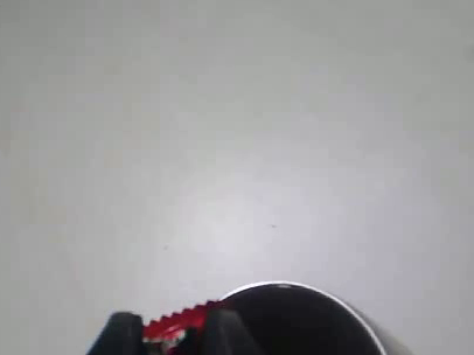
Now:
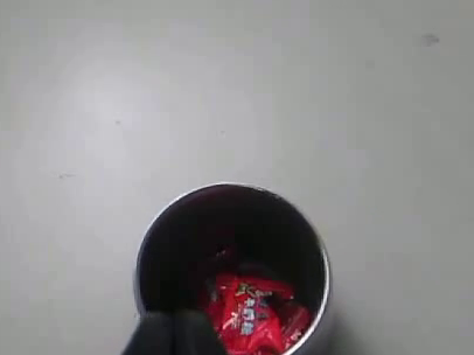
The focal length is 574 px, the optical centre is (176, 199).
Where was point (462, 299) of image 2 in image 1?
out of view
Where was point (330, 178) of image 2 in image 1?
[410, 242]
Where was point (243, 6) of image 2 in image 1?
[264, 93]
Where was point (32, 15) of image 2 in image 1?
[73, 173]
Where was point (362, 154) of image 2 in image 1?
[440, 204]
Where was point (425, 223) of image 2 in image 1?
out of view
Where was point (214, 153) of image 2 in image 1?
[270, 253]
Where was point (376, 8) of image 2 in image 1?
[406, 44]
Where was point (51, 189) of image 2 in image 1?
hidden
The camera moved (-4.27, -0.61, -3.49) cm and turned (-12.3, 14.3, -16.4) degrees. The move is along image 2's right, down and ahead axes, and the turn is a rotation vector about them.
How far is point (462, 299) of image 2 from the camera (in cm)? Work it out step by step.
Same point in image 1: out of view, so can't triangulate
Depth by eye ≈ 24.8 cm
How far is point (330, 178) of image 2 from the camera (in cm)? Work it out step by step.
Same point in image 1: (410, 242)
Lens distortion: small
Without the rotation = (410, 242) rotated by (12.3, -14.3, 16.4) degrees = (253, 161)
Shift in x = 253 - 330 = -77 px
Pixels from centre = 253 - 176 = 77 px
Depth = (focal length × move right - pixels from centre × move ahead) / shift = (574 × (-4.27) - 77 × (-3.49)) / (-77) = (-2450.98 - (-268.73)) / (-77) = -2182.25 / (-77) = 28.3 cm
